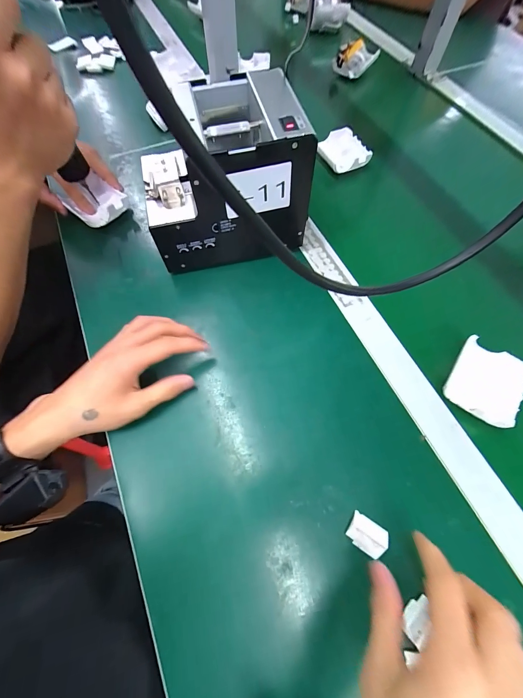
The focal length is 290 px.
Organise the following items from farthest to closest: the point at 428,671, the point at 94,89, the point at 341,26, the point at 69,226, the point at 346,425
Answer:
the point at 341,26, the point at 94,89, the point at 69,226, the point at 346,425, the point at 428,671

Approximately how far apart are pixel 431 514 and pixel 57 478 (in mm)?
349

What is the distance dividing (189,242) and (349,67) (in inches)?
21.15

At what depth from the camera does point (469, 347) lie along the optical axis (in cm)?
32.0

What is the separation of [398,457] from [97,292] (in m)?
0.464

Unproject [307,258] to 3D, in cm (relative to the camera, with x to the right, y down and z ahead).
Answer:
(6.3, -12.4, 39.9)

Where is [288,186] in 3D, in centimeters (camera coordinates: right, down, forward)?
(2.8, -16.9, 30.5)

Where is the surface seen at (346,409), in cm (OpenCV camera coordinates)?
(9.8, 6.9, 33.5)

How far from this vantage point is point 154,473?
29.9cm

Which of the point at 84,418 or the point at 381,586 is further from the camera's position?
the point at 84,418

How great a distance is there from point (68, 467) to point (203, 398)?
2.399 feet

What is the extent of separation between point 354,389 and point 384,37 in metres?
0.920

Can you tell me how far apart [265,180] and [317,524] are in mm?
336

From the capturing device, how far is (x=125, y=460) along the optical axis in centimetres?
29.8

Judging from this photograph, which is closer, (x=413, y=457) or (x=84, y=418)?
(x=84, y=418)

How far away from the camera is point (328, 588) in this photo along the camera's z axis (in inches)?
10.04

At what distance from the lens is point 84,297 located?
0.451 metres

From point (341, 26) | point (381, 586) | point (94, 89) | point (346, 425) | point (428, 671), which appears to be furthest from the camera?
point (341, 26)

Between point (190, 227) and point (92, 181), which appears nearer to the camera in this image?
point (190, 227)

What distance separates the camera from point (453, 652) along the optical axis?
15.8 cm

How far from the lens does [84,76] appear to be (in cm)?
55.8

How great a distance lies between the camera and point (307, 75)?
0.753m

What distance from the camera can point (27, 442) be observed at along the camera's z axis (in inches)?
10.25
